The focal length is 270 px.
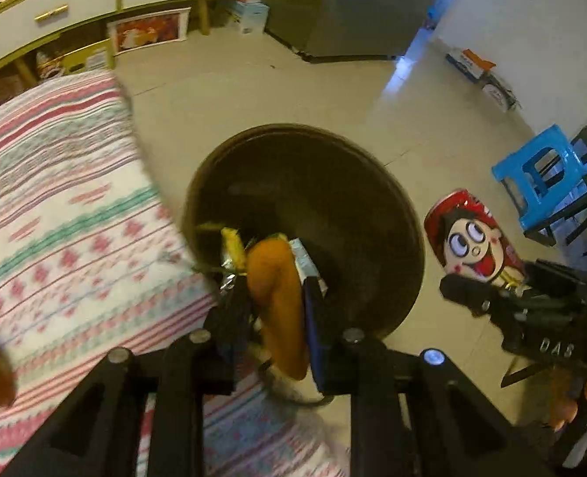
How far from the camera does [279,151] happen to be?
0.321 metres

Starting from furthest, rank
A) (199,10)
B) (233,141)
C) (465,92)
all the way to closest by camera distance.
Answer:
1. (465,92)
2. (199,10)
3. (233,141)

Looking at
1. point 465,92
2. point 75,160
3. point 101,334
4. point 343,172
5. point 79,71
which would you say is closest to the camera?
point 101,334

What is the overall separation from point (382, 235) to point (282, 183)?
6.17 inches

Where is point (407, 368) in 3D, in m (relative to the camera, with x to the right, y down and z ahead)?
(0.035, 0.040, 0.070)

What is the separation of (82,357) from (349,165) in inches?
13.59

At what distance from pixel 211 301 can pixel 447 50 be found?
10.131ft

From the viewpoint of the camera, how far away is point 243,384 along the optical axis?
15.5cm

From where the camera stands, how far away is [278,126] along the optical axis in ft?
0.961

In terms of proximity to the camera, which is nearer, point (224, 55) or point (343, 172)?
point (343, 172)

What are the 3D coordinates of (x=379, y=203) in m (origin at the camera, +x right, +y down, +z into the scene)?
(0.112, -0.044, 0.335)

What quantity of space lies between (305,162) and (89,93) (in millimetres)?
295

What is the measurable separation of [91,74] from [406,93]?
1281 mm

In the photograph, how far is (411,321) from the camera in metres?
0.564

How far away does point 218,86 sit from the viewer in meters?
0.725

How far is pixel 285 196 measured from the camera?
0.408 metres

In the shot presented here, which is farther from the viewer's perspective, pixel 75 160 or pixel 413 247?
pixel 413 247

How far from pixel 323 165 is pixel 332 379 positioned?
0.313 m

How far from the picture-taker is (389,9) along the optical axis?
2.732 ft

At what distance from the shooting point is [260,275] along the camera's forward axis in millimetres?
102

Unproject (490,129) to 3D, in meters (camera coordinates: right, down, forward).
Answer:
(1.341, -0.685, 1.343)

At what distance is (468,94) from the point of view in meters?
1.543

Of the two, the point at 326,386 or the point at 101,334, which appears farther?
the point at 101,334
